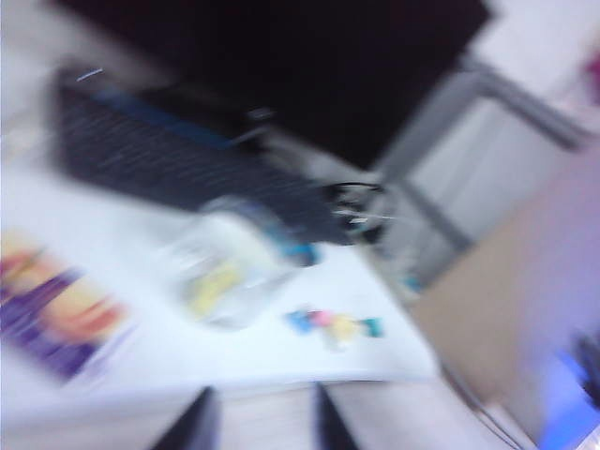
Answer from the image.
Measured from the camera, point (98, 318) is 28 cm away.
For point (384, 139) versus point (91, 375), closer to the camera is point (91, 375).
Between point (449, 326) and point (27, 124), the object deeper in the scene is point (449, 326).
Point (98, 318) and point (91, 375) are 4 cm apart.
The depth at point (564, 331) is 63 cm.
Point (336, 142) lies at roughly 71 cm from the camera.
